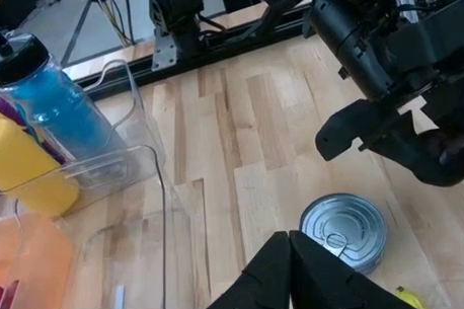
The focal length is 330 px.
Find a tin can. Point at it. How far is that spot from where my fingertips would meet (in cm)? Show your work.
Where the fingertips would meet: pixel (289, 242), depth ≈ 11.0 cm
Tin can: pixel (342, 221), depth ≈ 33.0 cm
Ahead = object depth − fingertip depth = 33.0 − 11.0 = 22.0 cm
Right of the fingertips ≈ 7.4 cm
Down from the fingertips ≈ 1.7 cm
Straight-line distance = √(ahead² + right² + down²) = √(22.0² + 7.4² + 1.7²) = 23.3 cm
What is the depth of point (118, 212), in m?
0.451
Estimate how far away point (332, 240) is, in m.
0.321
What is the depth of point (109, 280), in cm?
38.9
